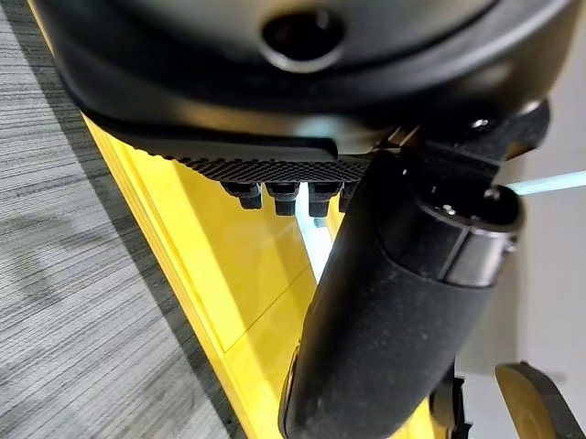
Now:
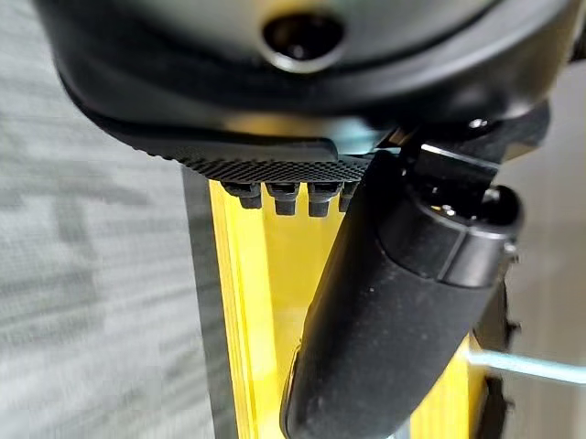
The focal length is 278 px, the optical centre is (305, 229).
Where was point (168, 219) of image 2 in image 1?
[5, 92]
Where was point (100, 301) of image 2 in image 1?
out of view
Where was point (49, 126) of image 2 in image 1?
out of view
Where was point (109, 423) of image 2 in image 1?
[28, 337]
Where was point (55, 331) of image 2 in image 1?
out of view
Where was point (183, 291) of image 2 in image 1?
[67, 184]
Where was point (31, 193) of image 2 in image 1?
out of view
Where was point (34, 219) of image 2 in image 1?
out of view
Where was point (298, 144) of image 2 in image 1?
on the gripper
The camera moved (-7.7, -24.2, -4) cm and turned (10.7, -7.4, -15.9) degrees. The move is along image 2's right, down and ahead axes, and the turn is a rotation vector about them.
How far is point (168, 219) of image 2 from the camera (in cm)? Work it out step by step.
In image 1: (5, 92)
Lens distortion: too large to triangulate
Depth by eye ≈ 62.0 cm
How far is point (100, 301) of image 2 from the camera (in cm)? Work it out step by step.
In image 1: out of view, so can't triangulate
Depth by eye ≈ 53.7 cm
